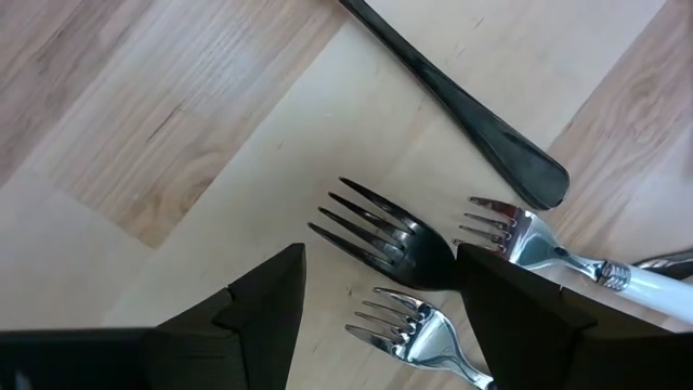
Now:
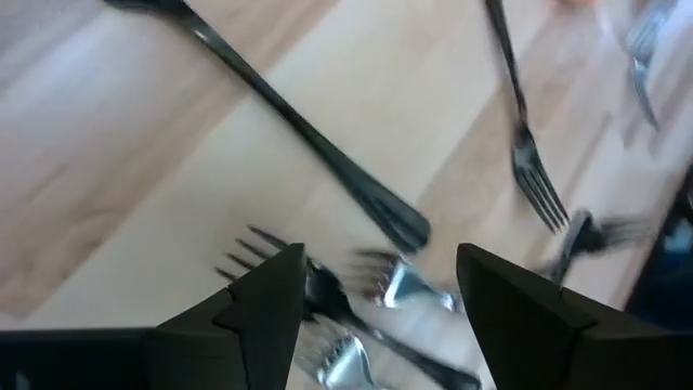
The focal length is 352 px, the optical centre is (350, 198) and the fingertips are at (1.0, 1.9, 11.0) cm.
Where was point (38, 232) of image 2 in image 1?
[160, 168]
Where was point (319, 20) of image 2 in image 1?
out of view
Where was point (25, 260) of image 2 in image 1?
[152, 194]
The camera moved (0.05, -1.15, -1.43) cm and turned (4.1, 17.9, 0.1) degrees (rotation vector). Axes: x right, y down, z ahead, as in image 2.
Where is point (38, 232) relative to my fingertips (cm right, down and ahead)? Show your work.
Match in image 1: (160, 168)
Lens distortion: small
Corrected for the turn = (160, 168) rotated by (-4.1, -17.9, -0.1) degrees = (-17, 189)
Disparity in x = -17 - 38 = -55 px
Pixels from centre = -17 - 350 = -367 px
Depth = (focal length * move right - pixels from centre * move ahead) / disparity = (352 * 0.05 - (-367) * (-1.43)) / (-55) = (17.6 - 524.81) / (-55) = -507.21 / (-55) = 9.2 cm
Right of the camera = (x - centre x) * depth / focal length = (38 - 350) * 9.2 / 352 = -8.2 cm
Down from the camera = (y - centre y) * depth / focal length = (232 - 198) * 9.2 / 352 = 0.9 cm
Offset = (right, down, depth) - fingertips = (-8.2, 0.9, 9.2) - (1.0, 1.9, 11.0) = (-9.2, -1.0, -1.8) cm
Between the fingers? no
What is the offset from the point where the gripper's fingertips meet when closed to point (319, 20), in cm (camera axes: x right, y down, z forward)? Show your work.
Match in image 1: out of view, so can't triangulate
Depth by eye: about 13.4 cm
Right of the camera = (x - centre x) * depth / focal length = (319 - 350) * 13.4 / 352 = -1.2 cm
Down from the camera = (y - centre y) * depth / focal length = (20 - 198) * 13.4 / 352 = -6.8 cm
Offset = (right, down, depth) - fingertips = (-1.2, -6.8, 13.4) - (1.0, 1.9, 11.0) = (-2.2, -8.7, 2.4) cm
Between the fingers? no
